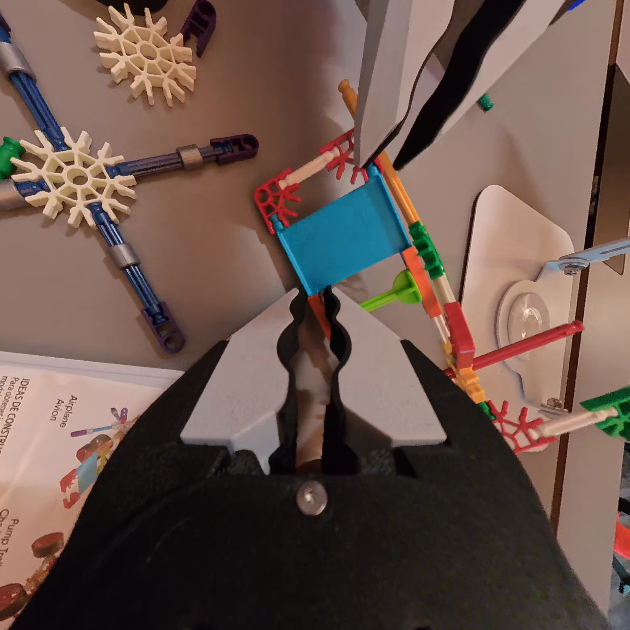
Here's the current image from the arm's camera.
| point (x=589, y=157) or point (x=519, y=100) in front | Point (x=519, y=100) |
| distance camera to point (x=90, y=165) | 113 mm |
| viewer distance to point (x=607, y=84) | 336 mm |
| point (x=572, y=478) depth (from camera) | 296 mm |
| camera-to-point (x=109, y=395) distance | 103 mm |
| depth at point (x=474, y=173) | 221 mm |
